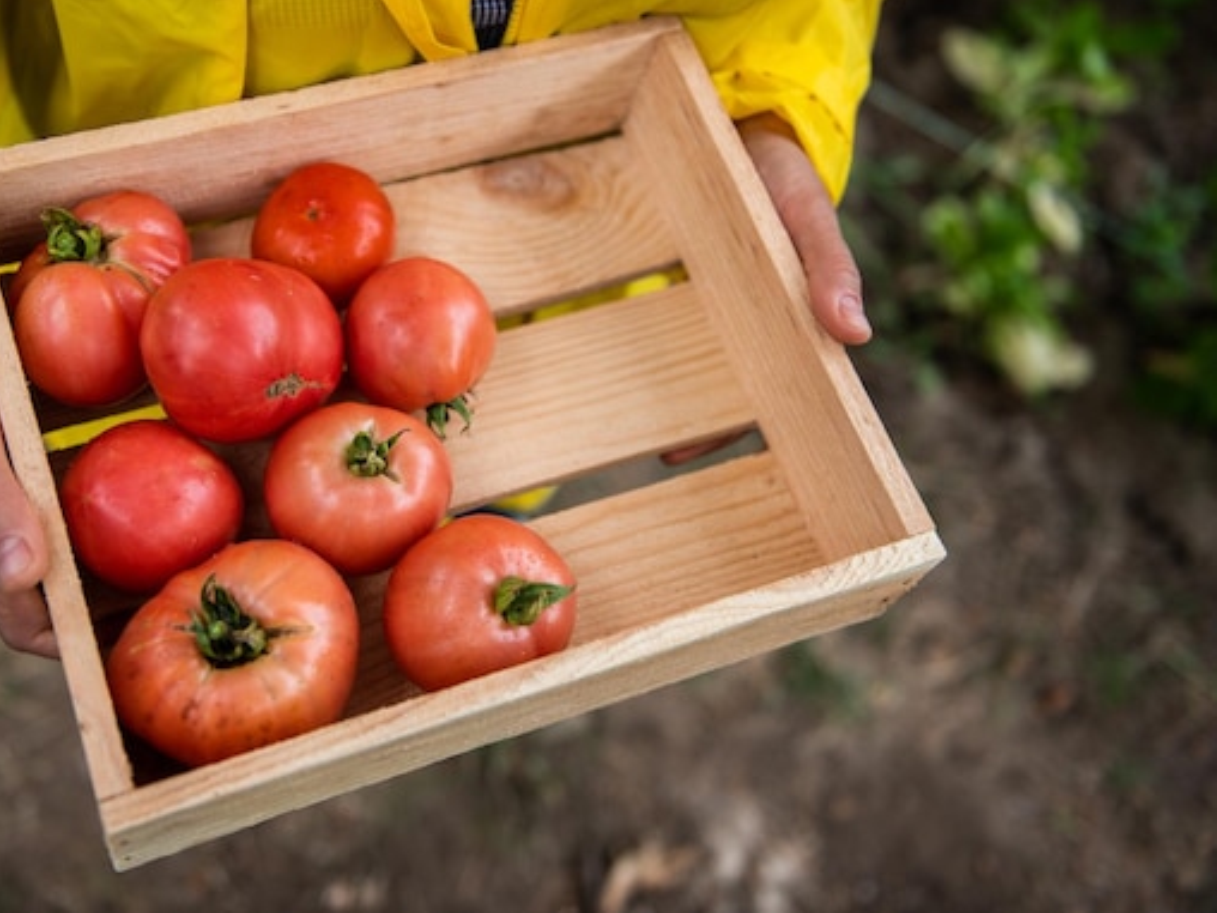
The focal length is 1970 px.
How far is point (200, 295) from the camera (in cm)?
76.5
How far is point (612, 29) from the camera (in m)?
0.87
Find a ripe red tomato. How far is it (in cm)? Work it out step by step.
Pixel: (238, 652)
Endpoints: (118, 715), (350, 593)
Size in the image = √((350 − 118)² + (715 − 593)²) = 262 px
Physical size ≈ 9.7 cm
Distance from the camera = focal length × physical size ÷ size in the image = 1970 × 9.7 ÷ 262 = 72.9 cm
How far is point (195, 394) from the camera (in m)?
0.77
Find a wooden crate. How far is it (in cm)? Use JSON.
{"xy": [547, 394], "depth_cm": 85.7}
